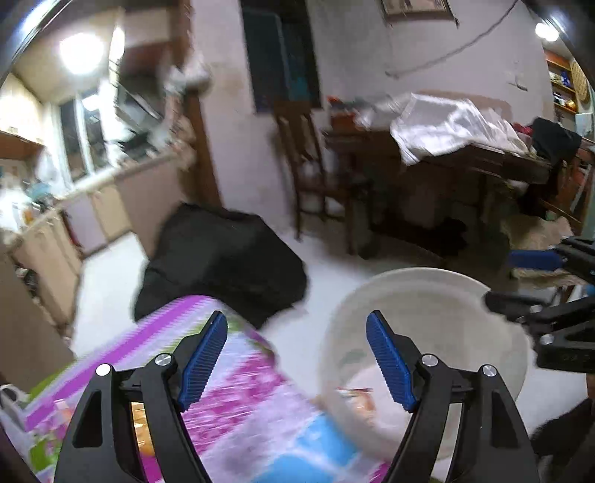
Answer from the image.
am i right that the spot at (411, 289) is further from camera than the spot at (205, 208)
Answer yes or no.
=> no
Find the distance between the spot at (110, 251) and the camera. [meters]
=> ~1.956 meters
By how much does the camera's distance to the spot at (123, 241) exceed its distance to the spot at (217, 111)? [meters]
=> ~1.081 meters
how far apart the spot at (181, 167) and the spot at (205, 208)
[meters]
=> ~0.298 meters
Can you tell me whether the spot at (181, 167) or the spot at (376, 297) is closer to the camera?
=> the spot at (376, 297)
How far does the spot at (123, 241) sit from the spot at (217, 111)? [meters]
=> ~2.063 meters
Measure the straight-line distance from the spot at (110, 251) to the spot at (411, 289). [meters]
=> ~2.827 meters
